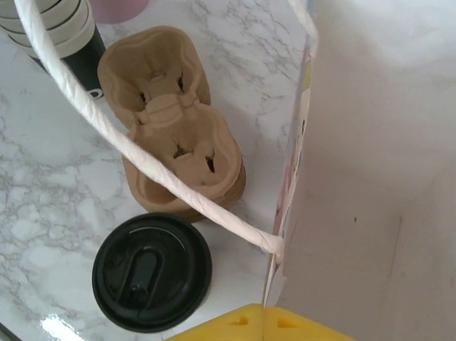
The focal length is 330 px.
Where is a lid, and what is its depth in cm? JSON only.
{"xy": [152, 272], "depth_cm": 23.3}
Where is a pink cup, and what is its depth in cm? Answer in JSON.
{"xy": [107, 9], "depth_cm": 45.4}
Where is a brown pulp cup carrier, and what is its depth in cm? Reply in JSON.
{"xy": [150, 72], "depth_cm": 38.2}
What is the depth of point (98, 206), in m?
0.38
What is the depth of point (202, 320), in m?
0.34
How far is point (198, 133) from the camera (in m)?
0.34
